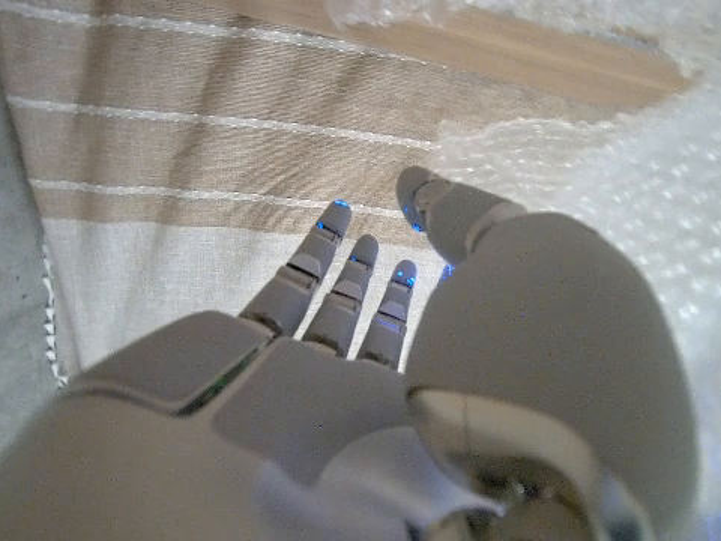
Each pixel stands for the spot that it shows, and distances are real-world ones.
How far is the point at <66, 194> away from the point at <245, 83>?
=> 34.7 centimeters.
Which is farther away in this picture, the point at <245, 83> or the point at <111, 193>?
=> The point at <111, 193>.
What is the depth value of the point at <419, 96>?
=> 50.1 centimeters.
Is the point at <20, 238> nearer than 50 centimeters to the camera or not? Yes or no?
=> No.
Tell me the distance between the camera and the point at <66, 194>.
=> 60.8 centimeters.
